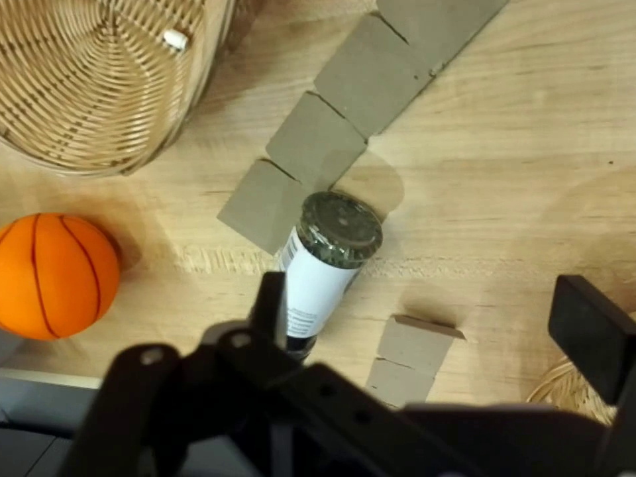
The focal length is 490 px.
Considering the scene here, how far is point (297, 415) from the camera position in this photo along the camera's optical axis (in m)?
0.09

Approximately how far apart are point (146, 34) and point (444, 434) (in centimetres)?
26.0

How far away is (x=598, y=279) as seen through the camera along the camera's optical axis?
0.879 ft

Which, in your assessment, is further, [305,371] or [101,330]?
[101,330]

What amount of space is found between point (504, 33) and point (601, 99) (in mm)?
54

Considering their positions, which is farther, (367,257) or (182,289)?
(182,289)

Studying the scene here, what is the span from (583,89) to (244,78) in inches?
6.75

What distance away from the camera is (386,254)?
0.992ft

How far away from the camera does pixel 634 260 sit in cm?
25.6

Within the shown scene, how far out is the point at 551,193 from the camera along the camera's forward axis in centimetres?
25.1

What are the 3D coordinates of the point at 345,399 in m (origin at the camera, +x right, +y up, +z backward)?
(0.005, -0.029, -0.087)

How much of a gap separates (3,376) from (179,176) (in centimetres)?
39.0

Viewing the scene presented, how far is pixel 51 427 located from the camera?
109.97 inches

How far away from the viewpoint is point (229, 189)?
0.31 meters

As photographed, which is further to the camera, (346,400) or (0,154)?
(0,154)

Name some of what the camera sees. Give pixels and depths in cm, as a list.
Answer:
- ball [46,275]: 30.5 cm
- jar [323,278]: 26.2 cm

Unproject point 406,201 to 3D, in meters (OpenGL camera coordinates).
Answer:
(0.051, 0.021, -0.278)

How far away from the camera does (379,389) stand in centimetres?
36.8
